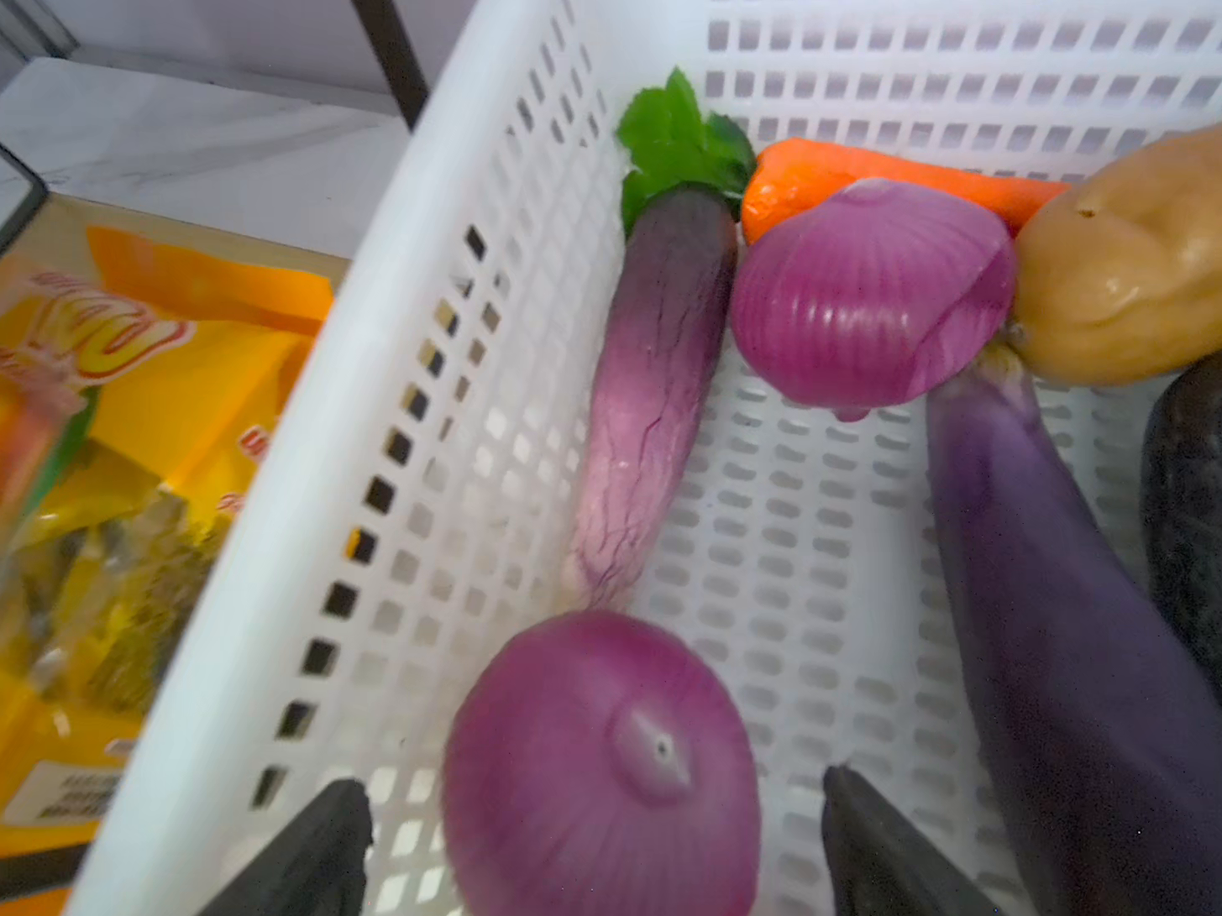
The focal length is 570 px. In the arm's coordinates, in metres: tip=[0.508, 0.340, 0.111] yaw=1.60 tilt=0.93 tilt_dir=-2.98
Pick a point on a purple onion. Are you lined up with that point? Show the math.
Purple onion: at (576, 863)
Spot straight below the gripper: (594, 796)
Gap right in the picture ~ -0.004 m
Gap up in the picture ~ -0.011 m
Picture right, in the arm's axes = (cos(yaw), sin(yaw)) = (cos(1.60), sin(1.60)) = (-0.029, 1.000)
Picture up, in the arm's axes = (-sin(yaw), cos(yaw)) = (-1.000, -0.029)
Move = gap right * picture right + gap up * picture up = -0.004 * (-0.029, 1.000) + (-0.011) * (-1.000, -0.029) = (0.011, -0.004) m
Goal = tip + move = (0.508, 0.340) + (0.011, -0.004) = (0.519, 0.336) m
Distance to move = sqrt(0.011**2 + (-0.004)**2) = 0.012 m
Lined up (within 0.02 m)? 0.012 < 0.02, so yes
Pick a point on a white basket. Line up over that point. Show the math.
White basket: at (278, 479)
Spot straight below the gripper: (594, 796)
Gap right in the picture ~ -0.051 m
Gap up in the picture ~ 0.048 m
Picture right, in the arm's axes = (cos(yaw), sin(yaw)) = (cos(1.60), sin(1.60)) = (-0.029, 1.000)
Picture up, in the arm's axes = (-sin(yaw), cos(yaw)) = (-1.000, -0.029)
Move = gap right * picture right + gap up * picture up = -0.051 * (-0.029, 1.000) + 0.048 * (-1.000, -0.029) = (-0.047, -0.052) m
Goal = tip + move = (0.508, 0.340) + (-0.047, -0.052) = (0.461, 0.288) m
Distance to move = sqrt((-0.047)**2 + (-0.052)**2) = 0.070 m
Lined up before the move (within 0.02 m)? 0.070 >= 0.02, so no
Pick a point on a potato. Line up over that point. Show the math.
Potato: at (1203, 236)
Spot straight below the gripper: (594, 796)
Gap right in the picture ~ 0.150 m
Gap up in the picture ~ 0.112 m
Picture right, in the arm's axes = (cos(yaw), sin(yaw)) = (cos(1.60), sin(1.60)) = (-0.029, 1.000)
Picture up, in the arm's axes = (-sin(yaw), cos(yaw)) = (-1.000, -0.029)
Move = gap right * picture right + gap up * picture up = 0.150 * (-0.029, 1.000) + 0.112 * (-1.000, -0.029) = (-0.116, 0.147) m
Goal = tip + move = (0.508, 0.340) + (-0.116, 0.147) = (0.392, 0.487) m
Distance to move = sqrt((-0.116)**2 + 0.147**2) = 0.187 m
Lined up before the move (within 0.02 m)? 0.187 >= 0.02, so no
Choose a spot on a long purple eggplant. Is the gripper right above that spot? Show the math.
Long purple eggplant: at (1098, 645)
Spot straight below the gripper: (594, 796)
Gap right in the picture ~ 0.108 m
Gap up in the picture ~ 0.026 m
Picture right, in the arm's axes = (cos(yaw), sin(yaw)) = (cos(1.60), sin(1.60)) = (-0.029, 1.000)
Picture up, in the arm's axes = (-sin(yaw), cos(yaw)) = (-1.000, -0.029)
Move = gap right * picture right + gap up * picture up = 0.108 * (-0.029, 1.000) + 0.026 * (-1.000, -0.029) = (-0.029, 0.107) m
Goal = tip + move = (0.508, 0.340) + (-0.029, 0.107) = (0.479, 0.447) m
Distance to move = sqrt((-0.029)**2 + 0.107**2) = 0.111 m
Lined up (within 0.02 m)? 0.111 >= 0.02, so no
